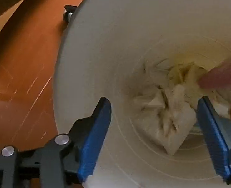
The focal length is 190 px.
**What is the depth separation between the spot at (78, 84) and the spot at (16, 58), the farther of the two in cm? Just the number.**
81.3

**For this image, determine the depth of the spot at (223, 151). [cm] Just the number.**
7.1

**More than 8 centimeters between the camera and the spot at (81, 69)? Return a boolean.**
True

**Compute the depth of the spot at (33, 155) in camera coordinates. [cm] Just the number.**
8.1

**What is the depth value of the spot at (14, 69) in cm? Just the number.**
94.6

